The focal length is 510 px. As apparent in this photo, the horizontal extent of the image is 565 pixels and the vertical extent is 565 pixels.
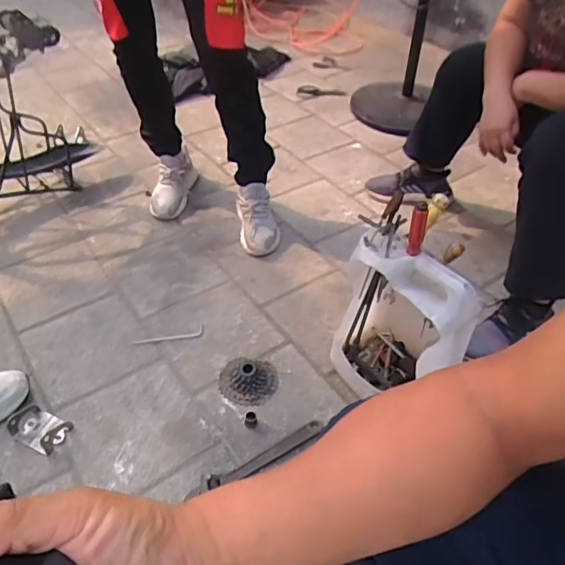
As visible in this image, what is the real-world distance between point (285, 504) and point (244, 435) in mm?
683

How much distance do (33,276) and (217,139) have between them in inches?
42.17

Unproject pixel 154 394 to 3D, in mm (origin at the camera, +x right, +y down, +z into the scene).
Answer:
(-259, 227, 1036)

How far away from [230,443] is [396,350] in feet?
1.357

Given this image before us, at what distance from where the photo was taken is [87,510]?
0.261m

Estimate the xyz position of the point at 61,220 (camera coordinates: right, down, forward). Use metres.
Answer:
(-0.682, -0.191, 1.574)

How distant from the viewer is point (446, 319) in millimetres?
818

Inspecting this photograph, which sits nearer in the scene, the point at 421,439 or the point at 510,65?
the point at 421,439

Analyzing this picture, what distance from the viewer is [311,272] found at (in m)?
1.385

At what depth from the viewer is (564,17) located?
1560 millimetres

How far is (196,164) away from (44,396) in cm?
128.0

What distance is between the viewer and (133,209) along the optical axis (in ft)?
5.390

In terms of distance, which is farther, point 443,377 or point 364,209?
point 364,209

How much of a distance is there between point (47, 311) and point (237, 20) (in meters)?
0.972

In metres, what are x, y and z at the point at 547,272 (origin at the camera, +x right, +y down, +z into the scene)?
(0.610, -0.024, 1.175)

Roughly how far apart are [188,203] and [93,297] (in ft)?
1.725

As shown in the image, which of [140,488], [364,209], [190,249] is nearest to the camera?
[140,488]

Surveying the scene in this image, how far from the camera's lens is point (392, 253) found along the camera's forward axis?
0.922 m

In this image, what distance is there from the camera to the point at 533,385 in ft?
1.025

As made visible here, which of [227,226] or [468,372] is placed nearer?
[468,372]

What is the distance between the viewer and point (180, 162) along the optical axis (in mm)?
1698

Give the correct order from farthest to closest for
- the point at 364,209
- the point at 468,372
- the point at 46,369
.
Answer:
the point at 364,209 > the point at 46,369 > the point at 468,372

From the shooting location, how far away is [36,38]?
1.494 metres
